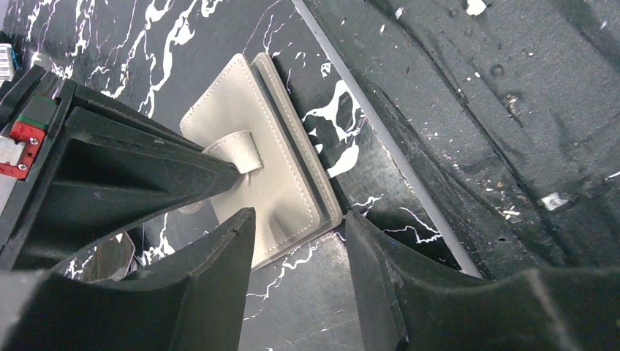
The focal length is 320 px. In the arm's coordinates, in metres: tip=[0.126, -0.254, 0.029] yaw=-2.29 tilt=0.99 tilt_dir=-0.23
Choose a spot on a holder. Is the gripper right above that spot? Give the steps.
Holder: at (256, 176)
Going straight down, the gripper lands at: (305, 214)
Error right in the picture ≈ -0.033 m
Error up in the picture ≈ 0.018 m
Picture right, in the arm's axes = (cos(yaw), sin(yaw)) = (cos(-2.29), sin(-2.29)) = (-0.659, -0.752)
Picture up, in the arm's axes = (-sin(yaw), cos(yaw)) = (0.752, -0.659)
Move = error right × picture right + error up × picture up = -0.033 × (-0.659, -0.752) + 0.018 × (0.752, -0.659) = (0.035, 0.013) m
Target = tip + move = (0.126, -0.254) + (0.035, 0.013) = (0.161, -0.241) m
Distance to move = √(0.035² + 0.013²) = 0.037 m
Lined up (within 0.02 m)? 0.037 ≥ 0.02, so no
